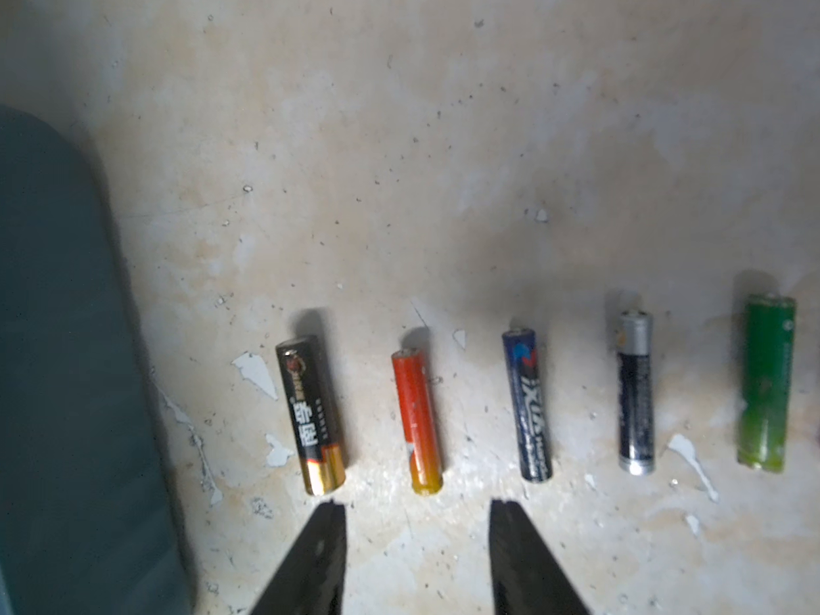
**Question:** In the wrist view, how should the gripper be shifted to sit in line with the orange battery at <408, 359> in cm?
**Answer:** Left by 0.2 centimeters and up by 0.4 centimeters

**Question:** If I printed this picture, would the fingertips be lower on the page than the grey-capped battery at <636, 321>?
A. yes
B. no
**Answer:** A.

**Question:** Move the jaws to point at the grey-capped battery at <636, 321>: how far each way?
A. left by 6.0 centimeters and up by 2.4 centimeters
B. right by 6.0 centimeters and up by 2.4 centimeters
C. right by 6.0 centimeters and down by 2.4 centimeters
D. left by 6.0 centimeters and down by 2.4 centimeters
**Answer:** B.

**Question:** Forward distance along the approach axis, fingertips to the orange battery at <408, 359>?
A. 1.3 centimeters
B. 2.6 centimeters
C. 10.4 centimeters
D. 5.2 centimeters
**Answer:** D.

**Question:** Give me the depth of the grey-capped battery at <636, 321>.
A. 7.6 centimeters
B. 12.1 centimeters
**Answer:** B.

